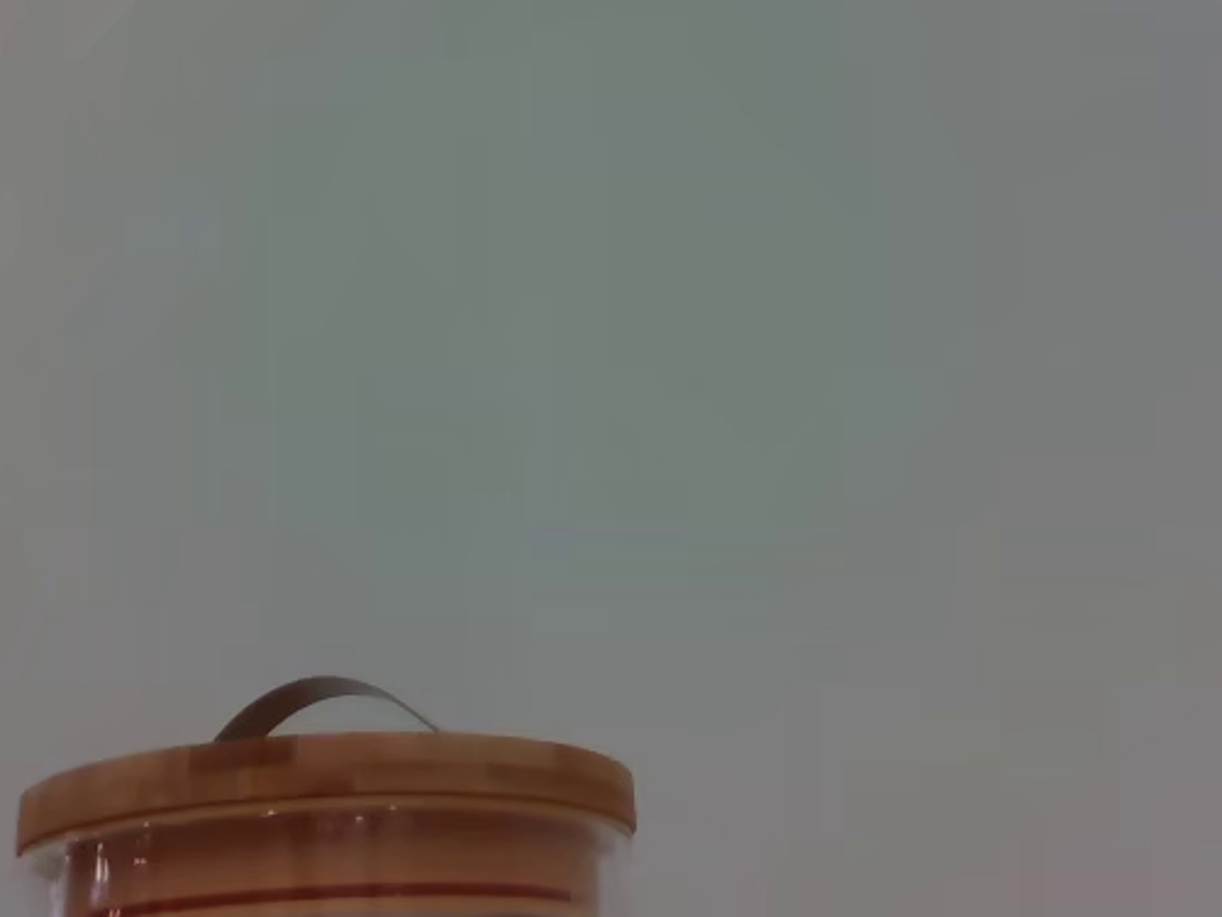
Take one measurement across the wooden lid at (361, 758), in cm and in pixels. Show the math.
True size ≈ 11.2 cm
Edges: (73, 769), (583, 750)
Apparent size = √((583 − 73)² + (769 − 750)²) = 510 px
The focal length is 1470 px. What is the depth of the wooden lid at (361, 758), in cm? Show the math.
Depth = focal length × true size / apparent size = 1470 × 11.2 / 510 = 32.3 cm
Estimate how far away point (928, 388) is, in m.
0.48
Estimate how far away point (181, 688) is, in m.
0.49
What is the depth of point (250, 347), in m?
0.52
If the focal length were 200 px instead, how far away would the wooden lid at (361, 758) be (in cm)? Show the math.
Depth = focal length × true size / apparent size = 200 × 11.2 / 510 = 4.4 cm
